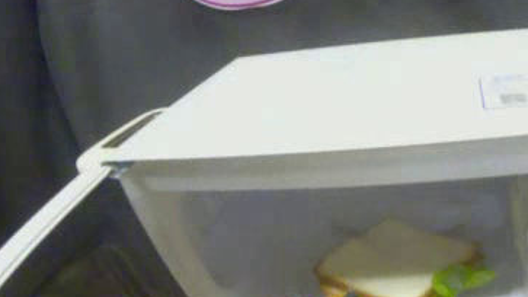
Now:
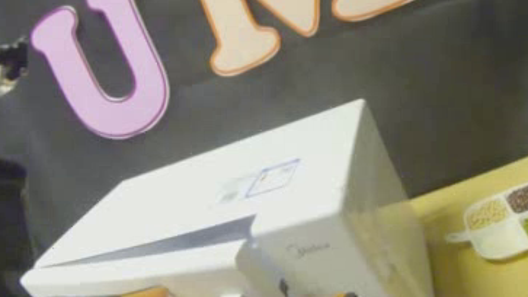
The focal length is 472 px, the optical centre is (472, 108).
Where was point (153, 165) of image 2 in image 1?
[269, 46]
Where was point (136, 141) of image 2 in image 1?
[242, 16]
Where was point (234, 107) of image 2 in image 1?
[400, 3]
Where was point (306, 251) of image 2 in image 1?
out of view
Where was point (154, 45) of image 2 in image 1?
out of view
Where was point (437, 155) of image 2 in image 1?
out of view
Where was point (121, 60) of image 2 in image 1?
out of view
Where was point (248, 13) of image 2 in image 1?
out of view
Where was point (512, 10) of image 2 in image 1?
out of view
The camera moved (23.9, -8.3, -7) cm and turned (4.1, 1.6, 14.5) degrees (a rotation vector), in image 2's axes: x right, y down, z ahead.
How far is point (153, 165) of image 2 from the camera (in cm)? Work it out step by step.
In image 1: (269, 46)
Lens distortion: too large to triangulate
Estimated depth ≈ 69.8 cm
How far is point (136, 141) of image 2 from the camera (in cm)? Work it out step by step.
In image 1: (242, 16)
Lens distortion: too large to triangulate
Estimated depth ≈ 67.8 cm
